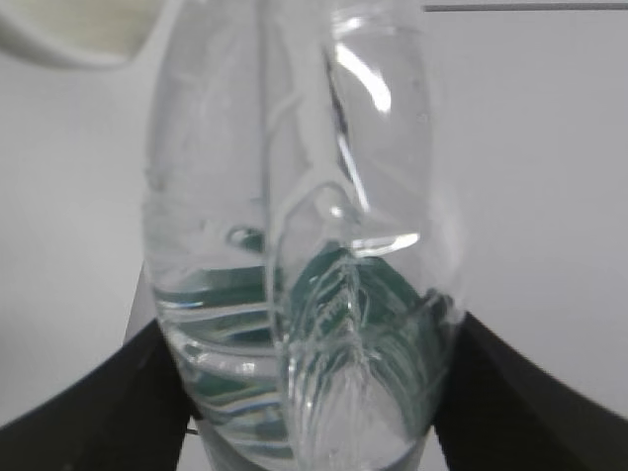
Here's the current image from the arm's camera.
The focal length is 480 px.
Question: Tell me if the spot at pixel 532,212 is beyond 50 centimeters from the camera.
Answer: No.

Question: Let me check the distance from the spot at pixel 564,442 to the spot at pixel 560,24. [centimeters] Round it.
Answer: 42 centimeters.

Question: What's the range from the camera to the spot at pixel 560,24, in centimeters? Round it.
Answer: 39 centimeters.

Question: Quick one: depth of the spot at pixel 564,442, in centimeters? Round it.
Answer: 6 centimeters.

Question: Could you estimate how far the spot at pixel 512,368 is from the camera, in centimeters? Round it.
Answer: 8 centimeters.

Question: Say whether the spot at pixel 70,433 is located less than 10 centimeters from the camera that shot this.
Answer: Yes.

Question: How far is the spot at pixel 606,243 from the spot at pixel 84,164, in centimeters? Round it.
Answer: 40 centimeters.

Question: Say how far the spot at pixel 512,368 is from the spot at pixel 70,433. [centimeters] Round it.
Answer: 7 centimeters.

